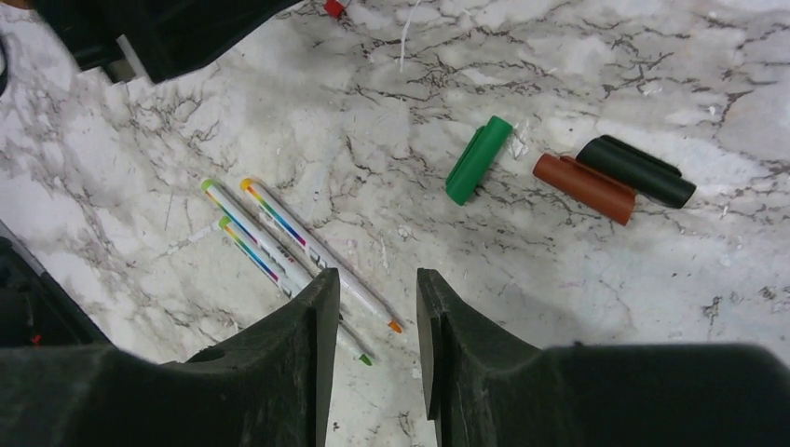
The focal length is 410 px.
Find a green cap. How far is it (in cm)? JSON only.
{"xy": [483, 146], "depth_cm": 18.0}
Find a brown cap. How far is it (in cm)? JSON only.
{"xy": [596, 190], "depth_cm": 15.8}
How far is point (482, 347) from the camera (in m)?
0.076
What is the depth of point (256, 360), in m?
0.066
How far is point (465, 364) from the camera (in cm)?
6.3
